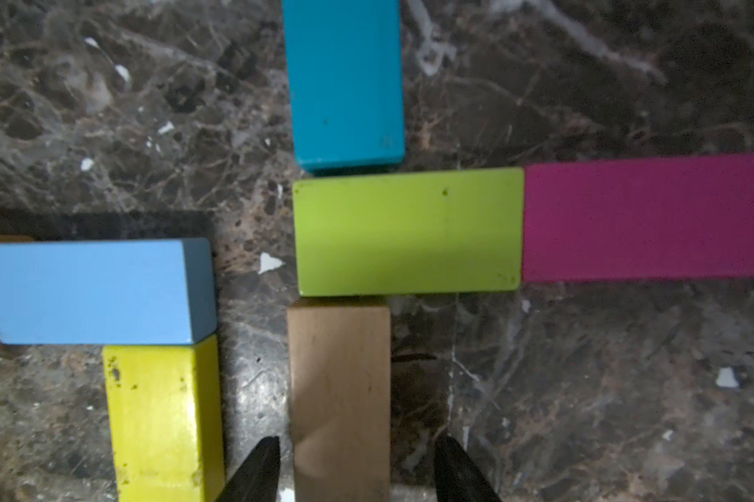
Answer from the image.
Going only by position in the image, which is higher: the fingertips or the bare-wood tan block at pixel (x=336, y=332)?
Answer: the bare-wood tan block at pixel (x=336, y=332)
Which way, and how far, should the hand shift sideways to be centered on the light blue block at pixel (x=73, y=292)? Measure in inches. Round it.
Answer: left: 3 inches
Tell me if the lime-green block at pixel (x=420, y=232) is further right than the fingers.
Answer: yes
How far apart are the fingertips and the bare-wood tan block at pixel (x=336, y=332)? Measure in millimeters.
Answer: 37 millimeters
